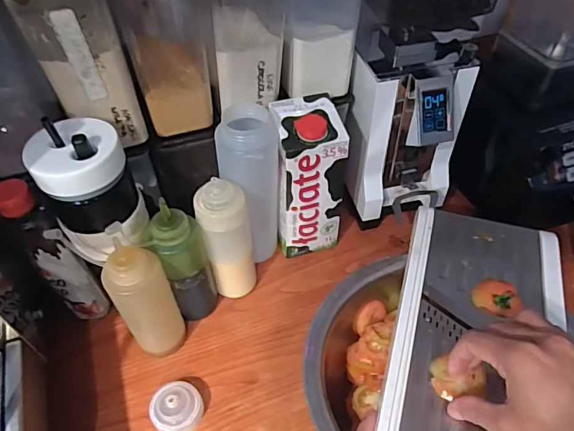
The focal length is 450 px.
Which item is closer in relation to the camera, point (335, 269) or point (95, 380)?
point (95, 380)

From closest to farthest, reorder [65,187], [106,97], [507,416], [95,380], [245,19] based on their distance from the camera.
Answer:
1. [507,416]
2. [65,187]
3. [106,97]
4. [95,380]
5. [245,19]

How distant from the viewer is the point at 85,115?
17.98 inches

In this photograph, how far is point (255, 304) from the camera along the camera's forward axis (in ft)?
1.884

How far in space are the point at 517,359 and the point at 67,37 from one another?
17.28 inches

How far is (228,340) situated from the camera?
53.8 cm

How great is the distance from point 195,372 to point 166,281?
0.123m

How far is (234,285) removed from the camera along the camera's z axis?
56.7 centimetres

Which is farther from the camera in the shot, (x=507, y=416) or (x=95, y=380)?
(x=95, y=380)

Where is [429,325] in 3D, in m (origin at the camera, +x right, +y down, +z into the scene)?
(0.129, 0.100, 0.397)

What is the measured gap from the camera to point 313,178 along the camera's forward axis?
1.725 ft

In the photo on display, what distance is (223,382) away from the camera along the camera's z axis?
50.0 cm

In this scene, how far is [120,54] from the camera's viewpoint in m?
0.437

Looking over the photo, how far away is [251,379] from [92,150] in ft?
0.978

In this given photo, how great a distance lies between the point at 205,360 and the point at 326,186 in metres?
0.255

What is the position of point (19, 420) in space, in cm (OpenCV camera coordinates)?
(-23.4, 17.9, 37.2)

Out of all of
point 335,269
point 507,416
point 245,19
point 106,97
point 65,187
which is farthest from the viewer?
point 335,269

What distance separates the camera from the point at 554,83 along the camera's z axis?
21.54 inches

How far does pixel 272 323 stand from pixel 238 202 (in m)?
0.168

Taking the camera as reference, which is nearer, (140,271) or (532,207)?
(140,271)

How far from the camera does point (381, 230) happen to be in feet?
2.163

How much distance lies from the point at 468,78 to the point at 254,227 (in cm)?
30.2

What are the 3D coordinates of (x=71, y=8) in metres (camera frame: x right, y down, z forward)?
(-0.181, -0.173, 0.390)
